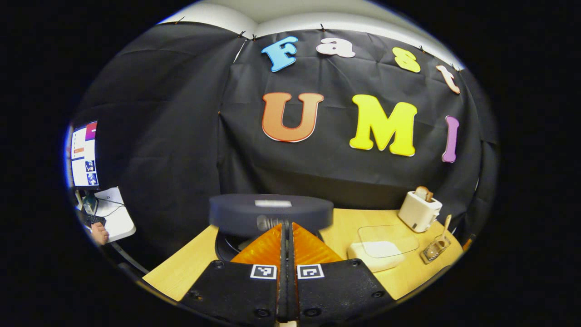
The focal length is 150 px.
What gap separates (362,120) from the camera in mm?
534

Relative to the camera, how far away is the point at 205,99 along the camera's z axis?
0.608 meters

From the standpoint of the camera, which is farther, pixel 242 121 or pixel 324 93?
pixel 242 121

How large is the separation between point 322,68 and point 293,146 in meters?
0.487

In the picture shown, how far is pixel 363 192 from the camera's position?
1.952 feet

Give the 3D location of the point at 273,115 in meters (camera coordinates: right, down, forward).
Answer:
(-0.081, -0.273, 0.650)

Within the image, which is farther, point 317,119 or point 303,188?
point 303,188

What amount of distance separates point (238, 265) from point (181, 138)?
2.455 feet

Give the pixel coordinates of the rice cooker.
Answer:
(271, 213)

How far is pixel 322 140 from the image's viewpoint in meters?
0.608

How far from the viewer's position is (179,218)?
583mm

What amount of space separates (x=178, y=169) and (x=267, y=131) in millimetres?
516

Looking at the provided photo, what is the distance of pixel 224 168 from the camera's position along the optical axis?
754mm

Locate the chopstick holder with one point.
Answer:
[435, 249]

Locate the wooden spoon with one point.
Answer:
(445, 225)

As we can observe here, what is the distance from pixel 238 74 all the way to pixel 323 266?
97.1cm

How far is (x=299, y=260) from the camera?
0.252ft

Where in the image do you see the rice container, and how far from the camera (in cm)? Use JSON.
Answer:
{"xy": [376, 254], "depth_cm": 24.1}

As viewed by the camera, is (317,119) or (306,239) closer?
(306,239)

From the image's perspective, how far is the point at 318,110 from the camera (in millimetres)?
595

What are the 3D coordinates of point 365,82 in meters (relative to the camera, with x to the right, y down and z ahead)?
(0.348, -0.434, 0.493)
